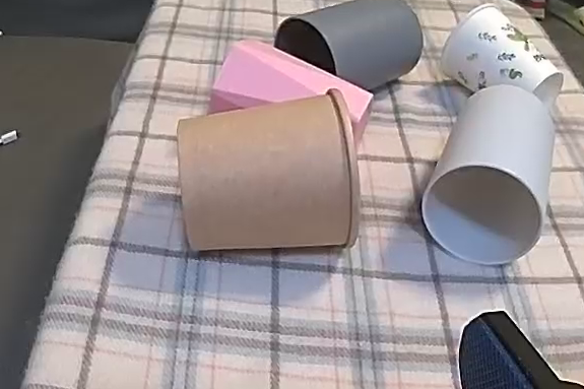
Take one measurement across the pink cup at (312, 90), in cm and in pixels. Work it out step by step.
True size ≈ 9.9 cm
Edges: (218, 73), (371, 101)
Size in the image = sqrt((371 - 218)^2 + (101 - 73)^2) = 156 px
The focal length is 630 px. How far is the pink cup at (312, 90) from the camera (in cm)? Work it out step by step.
Distance from the camera = focal length * true size / size in the image = 630 * 9.9 / 156 = 40.0 cm
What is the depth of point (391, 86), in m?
0.489
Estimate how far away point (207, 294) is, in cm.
32.7
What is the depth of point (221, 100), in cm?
40.1
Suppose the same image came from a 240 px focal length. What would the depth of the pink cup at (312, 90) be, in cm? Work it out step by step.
Distance from the camera = focal length * true size / size in the image = 240 * 9.9 / 156 = 15.2 cm
